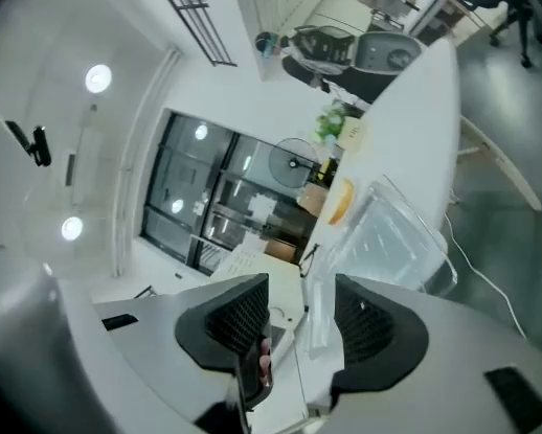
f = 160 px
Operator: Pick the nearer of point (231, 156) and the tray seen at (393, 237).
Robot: The tray seen at (393, 237).
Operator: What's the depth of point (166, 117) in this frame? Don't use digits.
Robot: Three hundred twenty-one centimetres.
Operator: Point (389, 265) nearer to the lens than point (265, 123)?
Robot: Yes.
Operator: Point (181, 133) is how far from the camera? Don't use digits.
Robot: Three hundred thirty-four centimetres.
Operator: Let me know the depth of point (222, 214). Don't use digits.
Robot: Three hundred fifty-one centimetres.
